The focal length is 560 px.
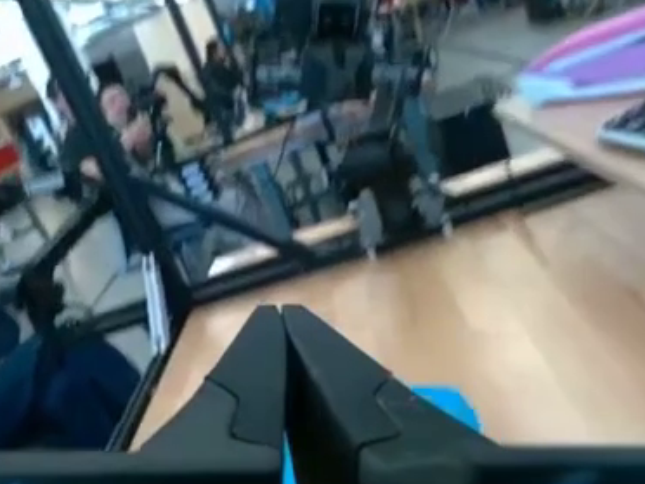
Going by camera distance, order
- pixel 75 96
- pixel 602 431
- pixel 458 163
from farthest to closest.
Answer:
pixel 458 163, pixel 75 96, pixel 602 431

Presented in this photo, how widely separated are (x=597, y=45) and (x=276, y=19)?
316mm

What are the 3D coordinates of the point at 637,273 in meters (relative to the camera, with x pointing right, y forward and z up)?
(0.295, 0.583, -0.030)

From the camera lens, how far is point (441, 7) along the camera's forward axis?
4419mm

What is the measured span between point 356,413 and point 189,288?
822 millimetres

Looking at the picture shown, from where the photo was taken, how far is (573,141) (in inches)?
20.86

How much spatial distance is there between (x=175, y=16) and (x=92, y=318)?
2665mm

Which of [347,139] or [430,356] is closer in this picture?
[430,356]

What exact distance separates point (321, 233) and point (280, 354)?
81.9cm

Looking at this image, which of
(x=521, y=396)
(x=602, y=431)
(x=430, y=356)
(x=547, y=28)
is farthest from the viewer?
(x=547, y=28)

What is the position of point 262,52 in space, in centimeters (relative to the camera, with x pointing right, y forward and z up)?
(-6.5, 59.4, 20.2)

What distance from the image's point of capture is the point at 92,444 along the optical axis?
1247mm

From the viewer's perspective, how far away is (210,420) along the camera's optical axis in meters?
0.06

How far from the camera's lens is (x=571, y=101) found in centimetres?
61.8

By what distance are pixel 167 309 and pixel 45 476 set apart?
0.85m

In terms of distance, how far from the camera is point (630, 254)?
618 mm

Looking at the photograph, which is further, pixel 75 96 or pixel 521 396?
pixel 75 96

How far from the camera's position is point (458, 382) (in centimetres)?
52.0

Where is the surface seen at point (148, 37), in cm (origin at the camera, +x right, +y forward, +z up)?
(-103.9, 320.9, 122.0)

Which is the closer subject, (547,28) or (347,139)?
(347,139)

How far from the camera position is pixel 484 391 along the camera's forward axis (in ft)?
1.64

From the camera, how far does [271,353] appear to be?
0.08 m

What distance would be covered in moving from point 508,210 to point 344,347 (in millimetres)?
749
